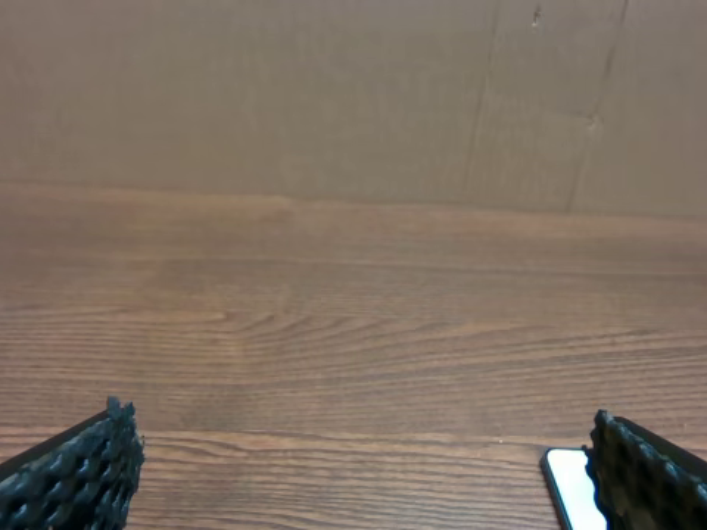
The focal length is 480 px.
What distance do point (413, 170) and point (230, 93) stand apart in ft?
0.784

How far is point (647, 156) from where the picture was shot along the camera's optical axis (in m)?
0.601

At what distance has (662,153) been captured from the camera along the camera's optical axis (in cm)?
59.9

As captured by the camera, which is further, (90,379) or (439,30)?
(439,30)

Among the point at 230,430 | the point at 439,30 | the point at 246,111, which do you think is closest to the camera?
the point at 230,430

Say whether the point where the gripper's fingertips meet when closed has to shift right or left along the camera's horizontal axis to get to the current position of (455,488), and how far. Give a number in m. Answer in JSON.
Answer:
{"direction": "right", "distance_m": 0.057}

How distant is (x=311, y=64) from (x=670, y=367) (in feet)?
1.541

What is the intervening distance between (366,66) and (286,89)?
96mm

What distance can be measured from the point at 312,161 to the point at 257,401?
360mm

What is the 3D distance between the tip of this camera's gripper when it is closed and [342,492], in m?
0.195

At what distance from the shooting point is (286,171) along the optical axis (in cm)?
61.1

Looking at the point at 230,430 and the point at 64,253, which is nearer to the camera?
the point at 230,430

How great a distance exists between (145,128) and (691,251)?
670mm

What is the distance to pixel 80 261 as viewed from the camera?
461 millimetres

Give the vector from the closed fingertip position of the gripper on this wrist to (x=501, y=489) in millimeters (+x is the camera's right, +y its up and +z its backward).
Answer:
(83, -96, -177)

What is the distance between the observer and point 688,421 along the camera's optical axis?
1.052ft

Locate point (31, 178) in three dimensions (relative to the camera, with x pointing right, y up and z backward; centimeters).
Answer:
(-40.9, 11.0, -61.7)

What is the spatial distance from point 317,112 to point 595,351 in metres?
0.400

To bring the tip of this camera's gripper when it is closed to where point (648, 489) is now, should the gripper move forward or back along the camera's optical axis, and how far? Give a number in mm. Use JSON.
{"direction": "back", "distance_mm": 20}

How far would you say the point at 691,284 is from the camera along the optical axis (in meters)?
0.481

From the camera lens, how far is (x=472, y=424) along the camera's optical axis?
0.312m

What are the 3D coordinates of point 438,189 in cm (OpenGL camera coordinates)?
(11.1, 9.9, -62.3)

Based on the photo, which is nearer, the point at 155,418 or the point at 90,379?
the point at 155,418

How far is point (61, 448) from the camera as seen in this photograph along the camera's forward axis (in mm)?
74

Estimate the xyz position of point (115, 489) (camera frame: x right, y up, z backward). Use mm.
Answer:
(-44, -41, -89)

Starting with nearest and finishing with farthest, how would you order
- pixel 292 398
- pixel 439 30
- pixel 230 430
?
pixel 230 430
pixel 292 398
pixel 439 30

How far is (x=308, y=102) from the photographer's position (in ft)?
1.875
